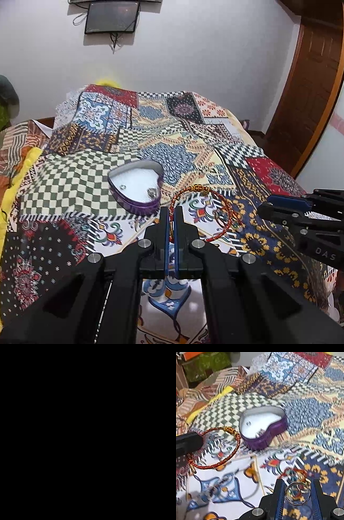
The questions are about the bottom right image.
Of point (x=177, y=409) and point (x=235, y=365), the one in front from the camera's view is point (x=177, y=409).
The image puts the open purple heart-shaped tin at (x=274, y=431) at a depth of 28cm.
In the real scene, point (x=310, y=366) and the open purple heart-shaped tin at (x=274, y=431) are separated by 43cm, point to point.
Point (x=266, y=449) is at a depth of 27cm.
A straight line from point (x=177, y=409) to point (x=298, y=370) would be 74cm long.
